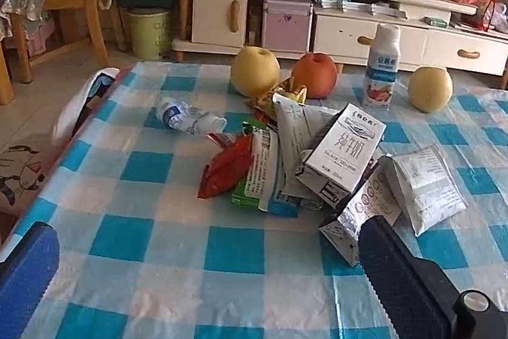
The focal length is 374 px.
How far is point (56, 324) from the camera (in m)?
0.262
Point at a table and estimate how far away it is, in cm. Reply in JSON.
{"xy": [244, 294], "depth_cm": 29.8}
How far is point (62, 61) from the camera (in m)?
1.858
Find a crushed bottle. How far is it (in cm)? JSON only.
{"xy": [189, 117], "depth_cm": 51.2}
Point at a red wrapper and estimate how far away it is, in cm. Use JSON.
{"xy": [227, 164], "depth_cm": 39.7}
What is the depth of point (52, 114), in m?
1.416
